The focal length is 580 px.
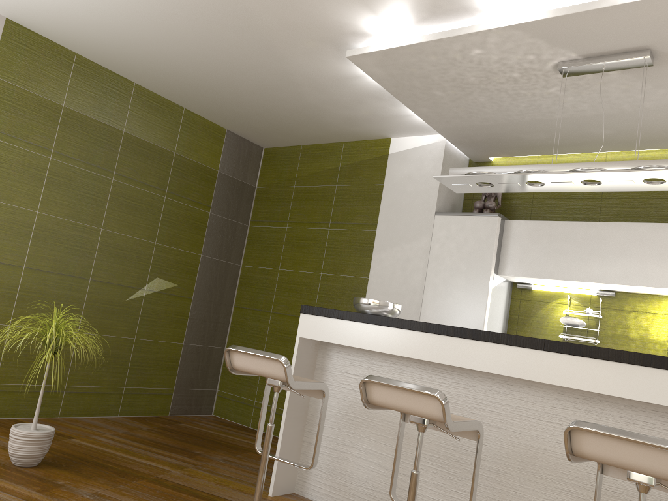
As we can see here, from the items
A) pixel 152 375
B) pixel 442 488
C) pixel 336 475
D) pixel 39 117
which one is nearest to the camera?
pixel 442 488

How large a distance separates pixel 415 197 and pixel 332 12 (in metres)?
1.94

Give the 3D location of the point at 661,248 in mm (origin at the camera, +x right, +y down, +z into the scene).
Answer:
(2136, -15, 3778)

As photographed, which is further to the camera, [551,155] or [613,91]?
[551,155]

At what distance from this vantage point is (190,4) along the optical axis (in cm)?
342

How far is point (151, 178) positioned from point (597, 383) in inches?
153

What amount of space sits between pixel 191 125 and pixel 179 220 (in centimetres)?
88

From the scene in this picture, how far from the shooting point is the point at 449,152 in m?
4.83

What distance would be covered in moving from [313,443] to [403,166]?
2.48 m

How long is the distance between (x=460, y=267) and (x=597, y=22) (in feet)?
6.87

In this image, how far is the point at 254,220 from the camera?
19.4ft

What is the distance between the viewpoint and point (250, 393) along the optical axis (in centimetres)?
545

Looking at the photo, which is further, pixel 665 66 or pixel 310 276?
pixel 310 276

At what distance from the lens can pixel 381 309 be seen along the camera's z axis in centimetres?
347

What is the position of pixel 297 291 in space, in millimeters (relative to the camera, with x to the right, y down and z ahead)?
(-336, 384, 5363)

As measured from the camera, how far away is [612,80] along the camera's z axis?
130 inches

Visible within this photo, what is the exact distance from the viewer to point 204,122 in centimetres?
542

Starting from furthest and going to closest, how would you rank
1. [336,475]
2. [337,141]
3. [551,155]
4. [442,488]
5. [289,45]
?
1. [337,141]
2. [551,155]
3. [289,45]
4. [336,475]
5. [442,488]

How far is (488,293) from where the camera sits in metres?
4.27

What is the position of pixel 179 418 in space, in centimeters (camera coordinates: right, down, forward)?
(-140, 152, 524)

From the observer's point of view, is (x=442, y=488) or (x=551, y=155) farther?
(x=551, y=155)

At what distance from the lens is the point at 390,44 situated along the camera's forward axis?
3365 mm

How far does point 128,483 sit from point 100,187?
2410mm
